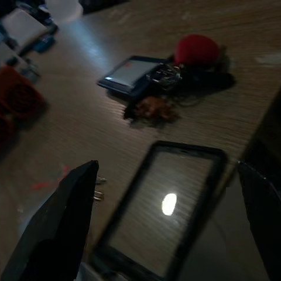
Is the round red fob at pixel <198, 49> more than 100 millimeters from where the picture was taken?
yes
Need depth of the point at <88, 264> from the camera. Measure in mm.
169 millimeters
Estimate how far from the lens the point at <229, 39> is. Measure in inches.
9.8 inches
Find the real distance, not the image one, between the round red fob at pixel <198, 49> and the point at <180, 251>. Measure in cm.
17.6 centimeters
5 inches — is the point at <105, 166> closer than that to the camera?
no
